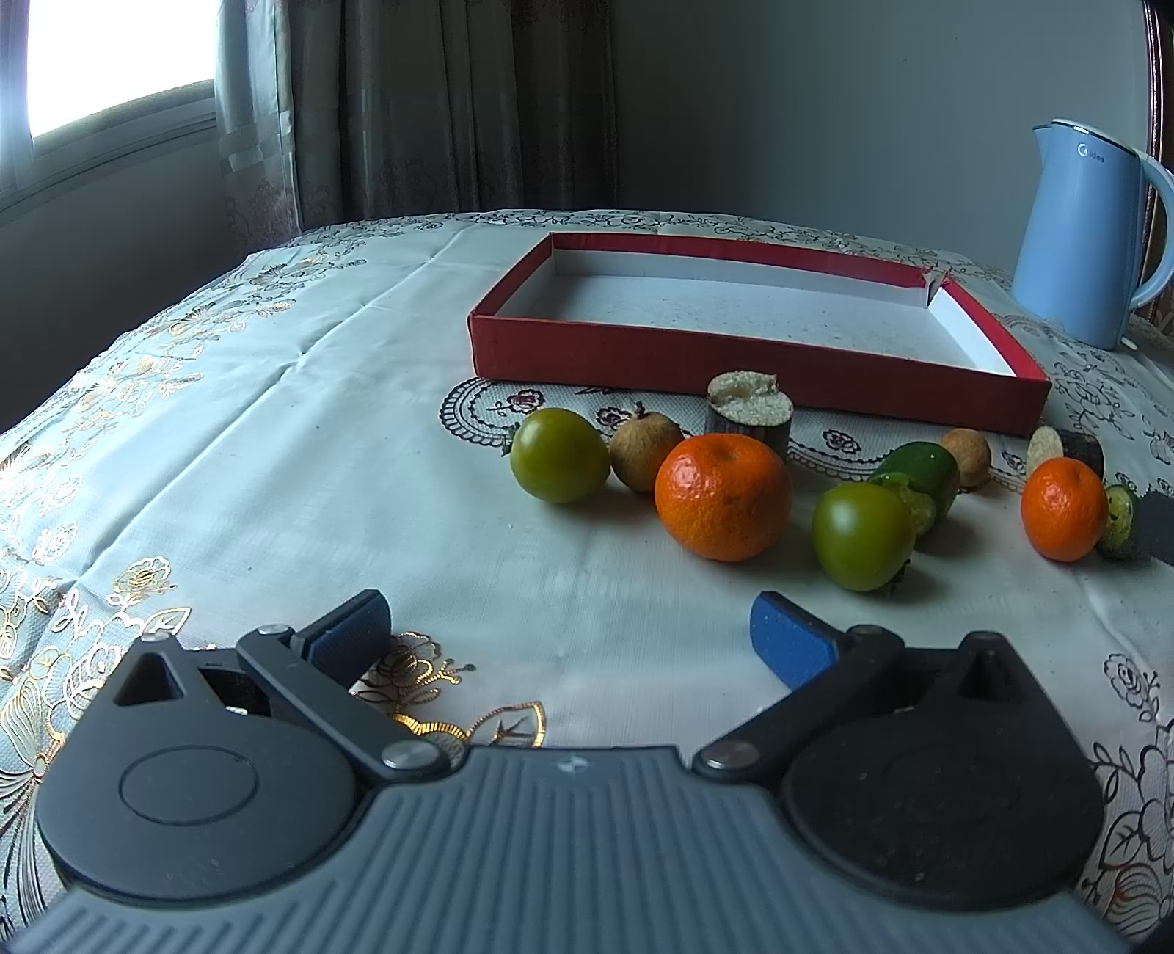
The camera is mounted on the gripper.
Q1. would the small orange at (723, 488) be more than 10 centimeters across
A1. No

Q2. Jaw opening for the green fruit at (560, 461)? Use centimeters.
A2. About 3.5 centimeters

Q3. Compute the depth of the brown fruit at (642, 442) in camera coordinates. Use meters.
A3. About 0.195 meters

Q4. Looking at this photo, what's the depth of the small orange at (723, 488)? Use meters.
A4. About 0.161 meters

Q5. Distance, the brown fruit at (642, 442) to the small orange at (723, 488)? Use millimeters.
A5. About 42 millimeters

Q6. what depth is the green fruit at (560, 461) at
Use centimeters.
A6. About 18.4 centimeters

